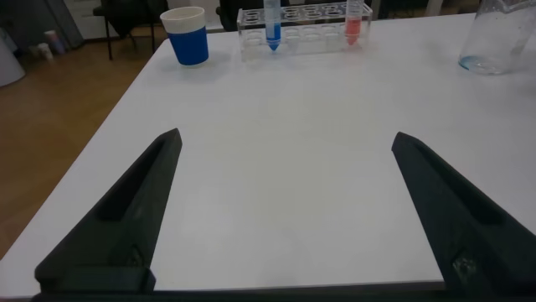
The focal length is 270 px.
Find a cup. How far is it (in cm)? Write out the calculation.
Location: (182, 19)
Edge pixels: (169, 38), (206, 34)
Apparent span = √((206 - 169)² + (38 - 34)²) = 37 px
Real span ≈ 6.4 cm
Distance from the camera = focal length × real span / apparent span = 270 × 6.4 / 37 = 46.7 cm
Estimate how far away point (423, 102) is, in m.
0.376
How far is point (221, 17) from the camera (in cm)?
128.7
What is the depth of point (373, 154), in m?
0.311
